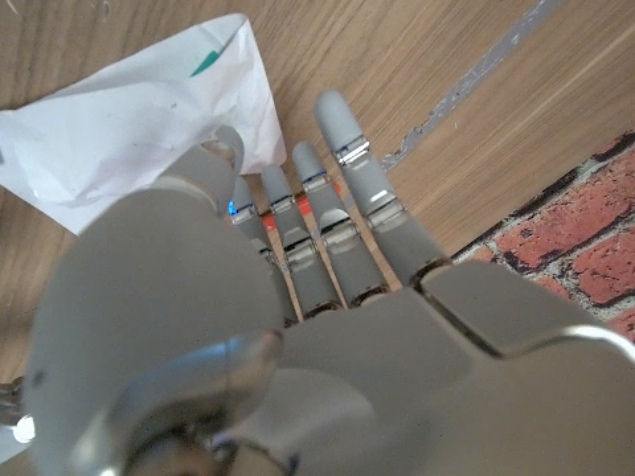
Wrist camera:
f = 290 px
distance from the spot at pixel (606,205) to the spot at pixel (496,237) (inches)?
4.5 inches
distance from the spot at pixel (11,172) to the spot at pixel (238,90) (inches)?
5.4 inches
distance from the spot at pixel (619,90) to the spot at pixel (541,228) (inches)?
6.1 inches
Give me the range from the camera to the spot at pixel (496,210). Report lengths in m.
0.422 meters
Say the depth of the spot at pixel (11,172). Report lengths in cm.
15.4 centimeters
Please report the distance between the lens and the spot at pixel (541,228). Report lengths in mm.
423 millimeters
